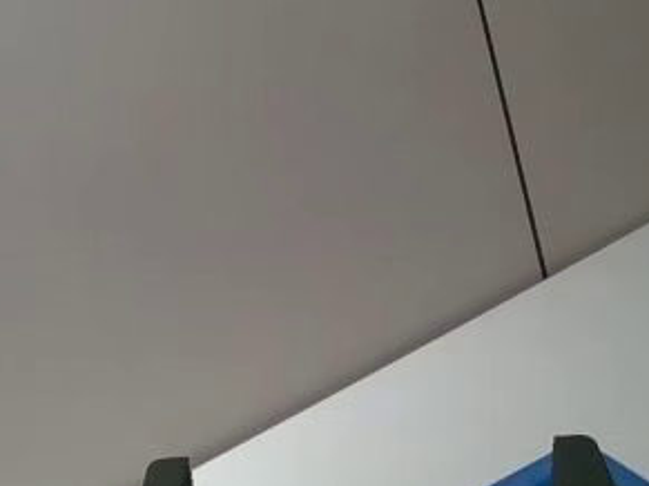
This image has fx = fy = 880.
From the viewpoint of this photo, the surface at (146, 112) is 49 centimeters away.
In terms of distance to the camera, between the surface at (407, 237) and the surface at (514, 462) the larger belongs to the surface at (407, 237).
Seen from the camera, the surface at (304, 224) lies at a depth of 55 centimeters.
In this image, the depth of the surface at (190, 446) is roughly 55 centimeters.
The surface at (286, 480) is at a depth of 52 centimeters.
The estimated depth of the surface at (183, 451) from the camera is 55 centimeters.
